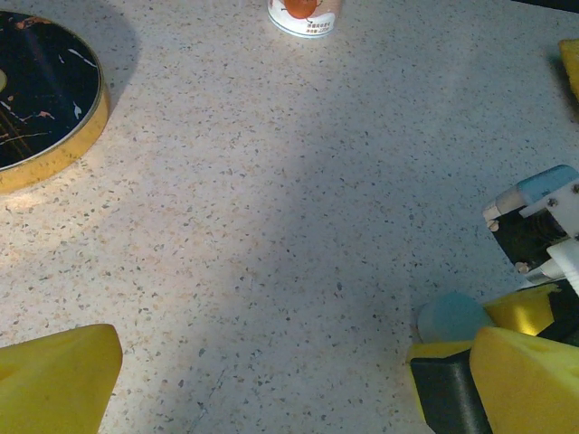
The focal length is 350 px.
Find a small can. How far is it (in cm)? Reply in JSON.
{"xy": [306, 18], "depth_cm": 33.5}
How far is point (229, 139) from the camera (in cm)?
27.4
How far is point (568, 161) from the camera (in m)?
0.339
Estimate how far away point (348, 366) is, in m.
0.212
